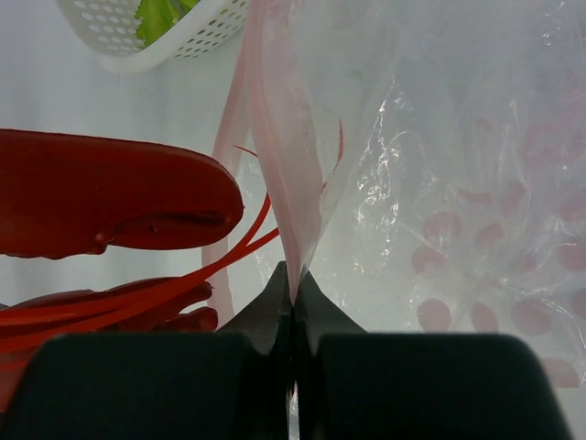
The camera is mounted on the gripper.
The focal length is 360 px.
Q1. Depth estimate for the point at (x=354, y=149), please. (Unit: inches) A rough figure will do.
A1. About 11 in.

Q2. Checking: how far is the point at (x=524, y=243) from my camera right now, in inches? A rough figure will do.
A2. It's roughly 10 in from the lens.

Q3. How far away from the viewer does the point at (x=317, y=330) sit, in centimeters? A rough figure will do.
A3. That's 8 cm.

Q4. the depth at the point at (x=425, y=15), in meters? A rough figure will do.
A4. 0.26 m.

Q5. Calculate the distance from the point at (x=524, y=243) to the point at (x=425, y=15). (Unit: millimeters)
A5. They're about 178 mm apart.

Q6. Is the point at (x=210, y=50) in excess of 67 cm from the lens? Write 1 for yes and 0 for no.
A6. 0

